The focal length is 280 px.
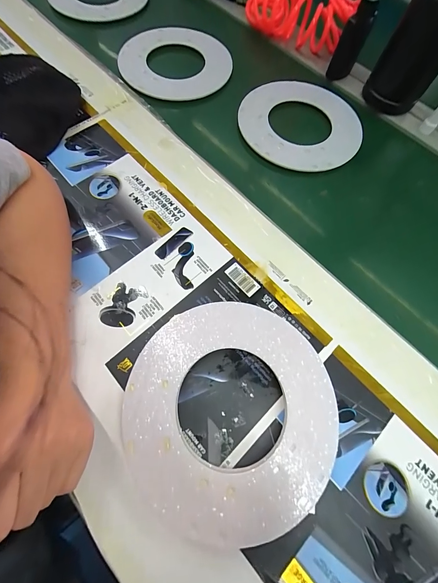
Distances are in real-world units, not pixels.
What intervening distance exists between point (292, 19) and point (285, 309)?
0.51 meters

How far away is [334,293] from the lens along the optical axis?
1.109ft

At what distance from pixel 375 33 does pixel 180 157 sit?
380 mm

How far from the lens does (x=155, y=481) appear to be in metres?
0.26

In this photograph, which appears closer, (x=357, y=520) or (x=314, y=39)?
(x=357, y=520)

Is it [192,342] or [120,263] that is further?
[120,263]

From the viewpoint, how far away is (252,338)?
0.996 feet

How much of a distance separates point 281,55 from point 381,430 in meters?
0.59

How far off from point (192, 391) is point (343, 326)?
0.592ft

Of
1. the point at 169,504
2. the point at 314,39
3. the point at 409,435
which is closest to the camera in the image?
the point at 169,504

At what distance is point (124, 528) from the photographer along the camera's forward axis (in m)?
0.26

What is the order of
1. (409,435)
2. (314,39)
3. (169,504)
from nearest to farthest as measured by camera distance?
(169,504), (409,435), (314,39)

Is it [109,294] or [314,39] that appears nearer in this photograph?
[109,294]

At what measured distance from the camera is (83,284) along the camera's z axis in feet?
1.04

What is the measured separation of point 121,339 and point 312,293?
0.718 feet

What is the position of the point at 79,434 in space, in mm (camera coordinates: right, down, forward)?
(-106, 107, 226)

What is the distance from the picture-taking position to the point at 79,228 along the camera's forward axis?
344 mm

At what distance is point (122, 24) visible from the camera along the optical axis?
0.47 meters

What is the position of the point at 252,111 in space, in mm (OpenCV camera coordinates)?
(51, -283, 418)

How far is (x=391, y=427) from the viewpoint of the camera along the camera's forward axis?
300 mm

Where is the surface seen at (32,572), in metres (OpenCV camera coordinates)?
(-0.187, 0.278, 0.313)

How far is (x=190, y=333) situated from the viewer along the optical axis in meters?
0.30
